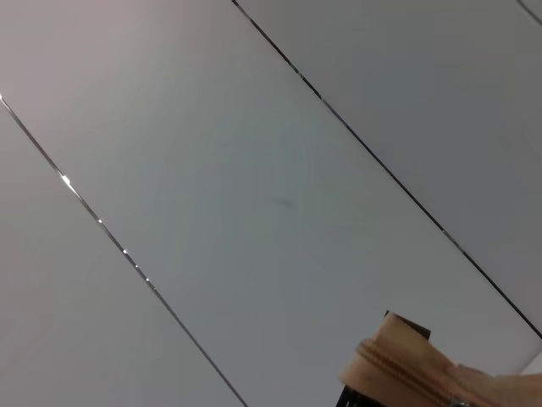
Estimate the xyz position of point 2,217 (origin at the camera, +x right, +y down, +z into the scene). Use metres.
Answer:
(-0.402, 0.019, 0.760)

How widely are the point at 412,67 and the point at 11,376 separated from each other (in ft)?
2.33

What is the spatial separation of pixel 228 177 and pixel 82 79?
28.3 centimetres

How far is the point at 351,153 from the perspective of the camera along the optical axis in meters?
0.83

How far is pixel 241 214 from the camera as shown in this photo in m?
0.79

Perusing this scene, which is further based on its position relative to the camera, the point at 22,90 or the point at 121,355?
the point at 22,90

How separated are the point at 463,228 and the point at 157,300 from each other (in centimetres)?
46.8

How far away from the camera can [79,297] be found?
74.1cm

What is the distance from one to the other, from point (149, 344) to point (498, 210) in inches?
21.23

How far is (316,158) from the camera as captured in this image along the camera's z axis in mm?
820

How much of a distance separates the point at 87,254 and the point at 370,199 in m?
0.44

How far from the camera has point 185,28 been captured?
86.1cm

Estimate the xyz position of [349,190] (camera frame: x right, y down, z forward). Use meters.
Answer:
(0.115, -0.023, 0.811)

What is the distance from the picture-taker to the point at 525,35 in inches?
25.79

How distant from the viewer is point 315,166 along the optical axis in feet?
2.68

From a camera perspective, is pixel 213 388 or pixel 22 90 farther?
pixel 22 90

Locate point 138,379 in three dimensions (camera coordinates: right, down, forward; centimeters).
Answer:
(-19.3, 24.4, 72.1)

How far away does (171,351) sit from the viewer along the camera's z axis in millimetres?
733

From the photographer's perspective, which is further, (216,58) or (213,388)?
(216,58)

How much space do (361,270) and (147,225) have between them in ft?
1.08

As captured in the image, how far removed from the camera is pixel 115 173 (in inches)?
31.12
